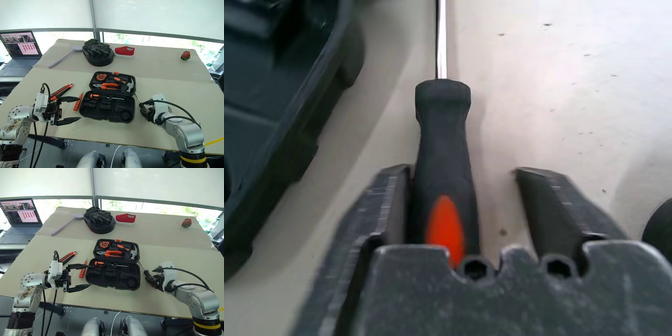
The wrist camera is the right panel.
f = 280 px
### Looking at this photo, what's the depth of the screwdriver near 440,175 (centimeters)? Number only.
8.7

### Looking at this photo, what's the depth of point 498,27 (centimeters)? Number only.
12.3

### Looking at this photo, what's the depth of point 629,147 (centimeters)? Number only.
10.9

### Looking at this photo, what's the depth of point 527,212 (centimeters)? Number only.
9.0

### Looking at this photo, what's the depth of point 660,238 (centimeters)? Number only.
10.0

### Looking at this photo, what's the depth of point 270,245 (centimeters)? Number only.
9.3

